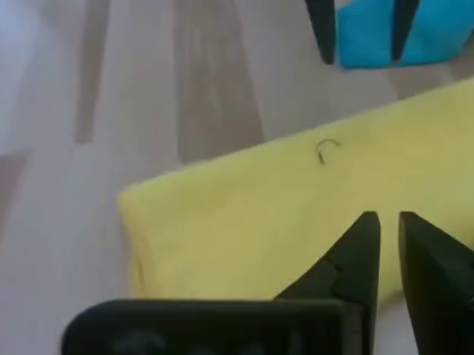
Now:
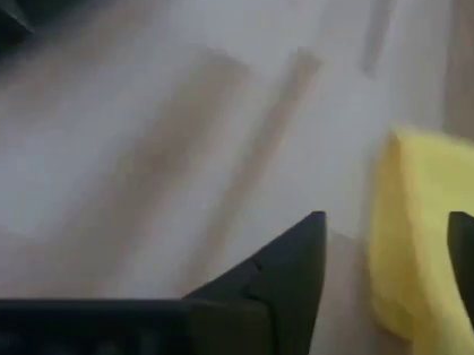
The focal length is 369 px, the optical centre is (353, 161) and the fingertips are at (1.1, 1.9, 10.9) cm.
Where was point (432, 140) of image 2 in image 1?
[154, 183]
